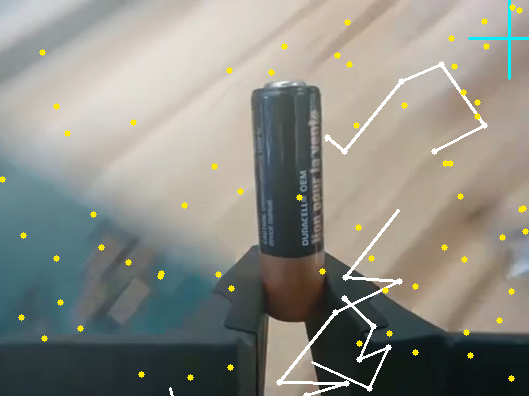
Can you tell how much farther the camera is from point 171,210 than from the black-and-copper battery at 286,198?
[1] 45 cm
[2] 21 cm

[2] 21 cm

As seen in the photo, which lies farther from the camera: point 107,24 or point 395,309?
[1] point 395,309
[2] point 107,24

[2] point 107,24

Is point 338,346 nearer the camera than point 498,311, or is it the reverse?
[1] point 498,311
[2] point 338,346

[2] point 338,346

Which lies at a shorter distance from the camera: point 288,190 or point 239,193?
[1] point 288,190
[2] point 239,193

[1] point 288,190

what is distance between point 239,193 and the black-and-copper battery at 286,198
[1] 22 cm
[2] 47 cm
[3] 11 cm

[1] 22 cm

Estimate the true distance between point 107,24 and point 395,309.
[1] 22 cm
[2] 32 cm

[2] 32 cm

